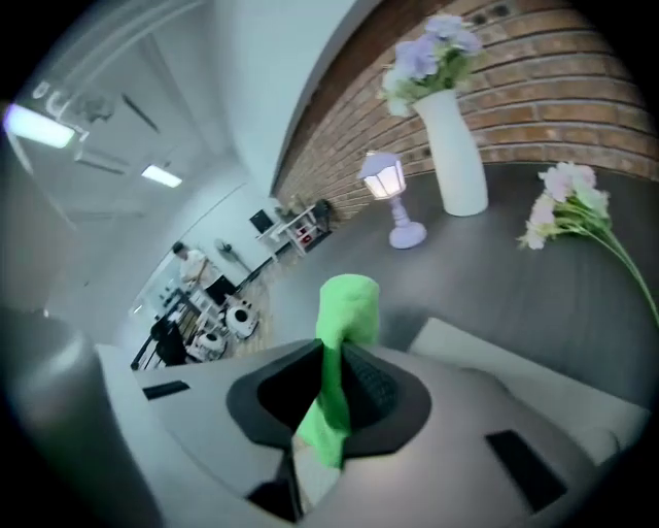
Is the cloth seen at (345, 308) at less than 0.09 m from the camera? (Y/N)
N
Is the point at (274, 197) at less than 6 m from the camera? (Y/N)
Y
Is the point at (212, 168) at less than 1 m from the camera? (Y/N)
N
Is the point at (261, 200) at less than 2 m from the camera? (Y/N)
N
